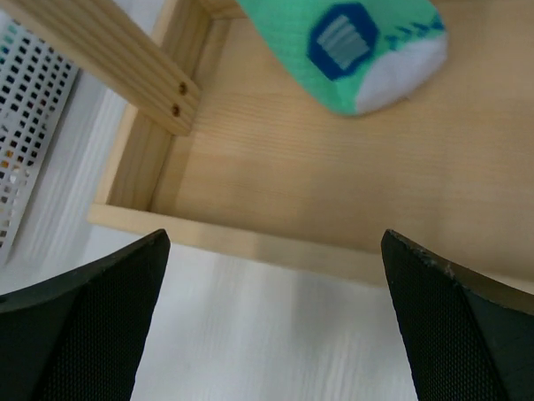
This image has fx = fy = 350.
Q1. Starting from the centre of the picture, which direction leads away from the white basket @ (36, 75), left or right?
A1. Right

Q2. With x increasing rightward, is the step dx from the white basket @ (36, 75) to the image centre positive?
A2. Yes

